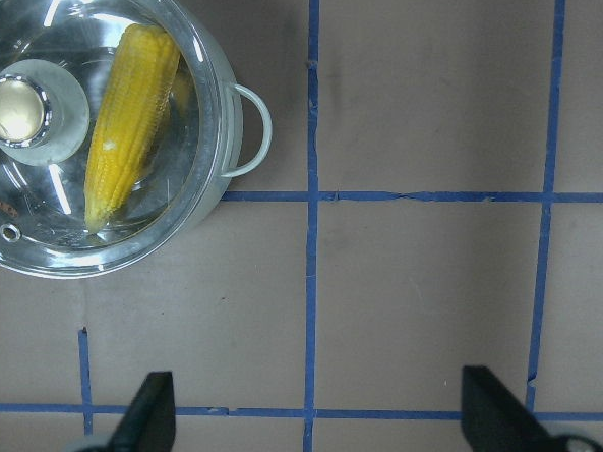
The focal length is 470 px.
The Euclidean distance from the gripper fingertips to the lid is 38 centimeters.
The TCP must translate sideways to align with the corn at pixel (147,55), by 12 centimeters to the left.
Seen from the wrist camera, the corn sits off the gripper axis vertically, at 15 centimeters up.
The axial distance from the jaws to the corn is 23 centimeters.
